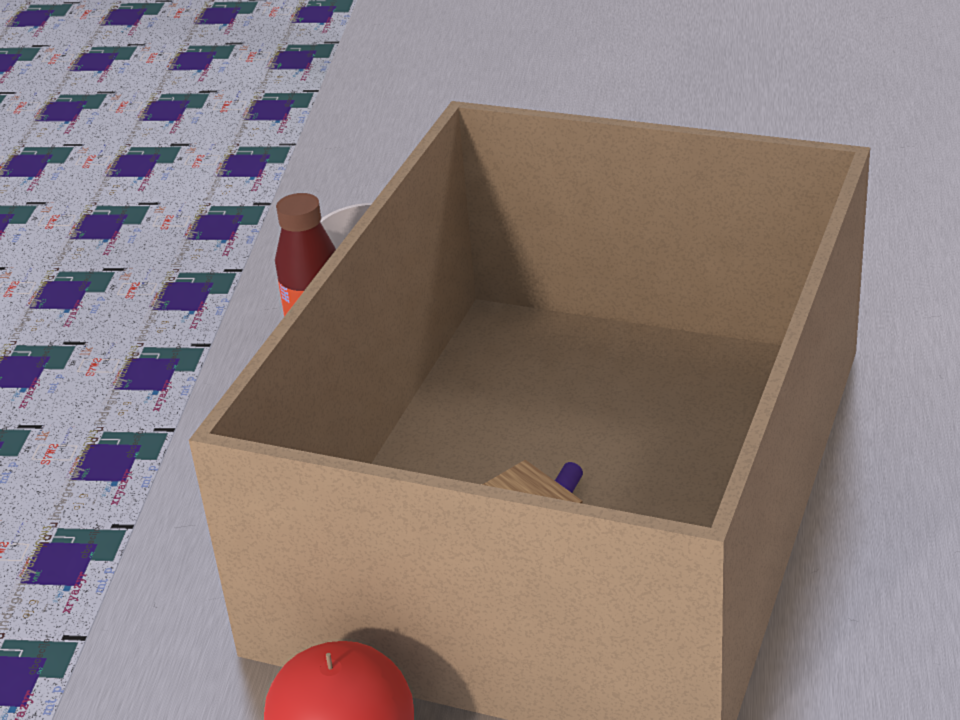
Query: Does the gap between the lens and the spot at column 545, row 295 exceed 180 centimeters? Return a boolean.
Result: False
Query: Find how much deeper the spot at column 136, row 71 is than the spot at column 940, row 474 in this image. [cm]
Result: 199.5
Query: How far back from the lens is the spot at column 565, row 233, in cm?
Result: 125.8
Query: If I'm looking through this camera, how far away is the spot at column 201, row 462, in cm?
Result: 94.7
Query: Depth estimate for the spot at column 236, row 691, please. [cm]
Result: 101.7
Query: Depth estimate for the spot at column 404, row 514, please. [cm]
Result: 91.3
